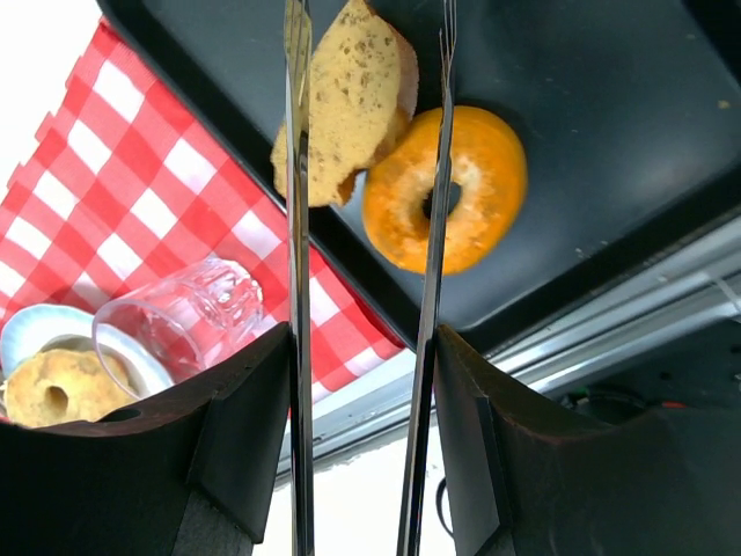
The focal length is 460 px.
### Suppose a fan blew on the tray at (618, 93) from the side that faces the centre of the picture. Which way would it get pushed, left or right?
1: left
2: right
2

### If one arm comes in from the left edge of the photo and another from the right, which arm is nearer to the tray at (618, 93), right or left?
1: right
2: left
1

